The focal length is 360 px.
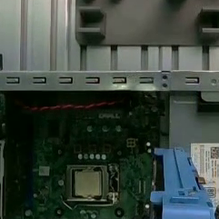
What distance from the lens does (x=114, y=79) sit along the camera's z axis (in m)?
0.296

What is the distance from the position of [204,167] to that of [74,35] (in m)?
0.252

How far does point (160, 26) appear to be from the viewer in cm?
45.1

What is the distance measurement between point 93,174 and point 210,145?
19.2 centimetres

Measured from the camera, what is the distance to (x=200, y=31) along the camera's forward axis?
433 millimetres

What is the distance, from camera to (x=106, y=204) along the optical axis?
1.495ft

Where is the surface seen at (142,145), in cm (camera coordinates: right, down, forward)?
(4.2, 4.5, 45.1)

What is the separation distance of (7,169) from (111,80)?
175mm

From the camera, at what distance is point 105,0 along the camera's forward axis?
1.498 ft

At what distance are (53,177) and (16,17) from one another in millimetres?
211

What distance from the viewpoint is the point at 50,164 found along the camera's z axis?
18.40 inches

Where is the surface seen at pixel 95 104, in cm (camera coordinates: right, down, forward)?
(-1.1, -0.4, 30.9)

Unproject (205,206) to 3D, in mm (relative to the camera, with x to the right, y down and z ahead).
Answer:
(37, 38, 138)

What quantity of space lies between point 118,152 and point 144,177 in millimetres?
46

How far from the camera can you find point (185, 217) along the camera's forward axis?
13.0 cm

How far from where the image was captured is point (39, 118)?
1.539 feet

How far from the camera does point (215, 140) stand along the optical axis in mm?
302

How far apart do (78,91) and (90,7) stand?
0.507 feet
